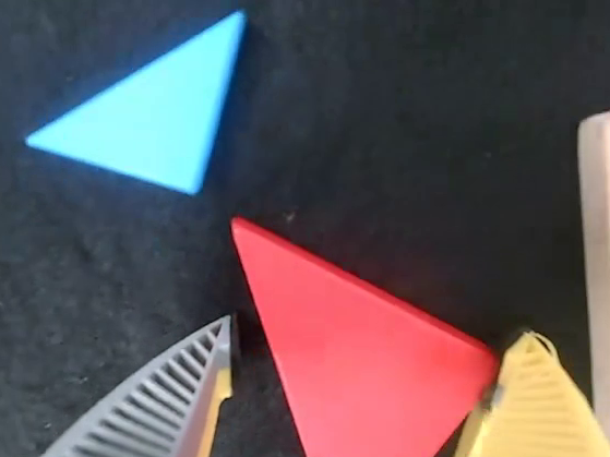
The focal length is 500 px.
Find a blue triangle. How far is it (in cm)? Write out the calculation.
Location: (147, 130)
Endpoints: (132, 74), (200, 186)
Apparent size = √((200 − 132)² + (186 − 74)²) = 131 px
Physical size ≈ 2.2 cm
Distance from the camera = focal length × physical size ÷ apparent size = 500 × 2.2 ÷ 131 = 8.4 cm
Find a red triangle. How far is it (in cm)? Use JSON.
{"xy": [383, 381], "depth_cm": 10.9}
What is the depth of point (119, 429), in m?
0.088
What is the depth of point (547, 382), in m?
0.096
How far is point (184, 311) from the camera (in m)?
0.110
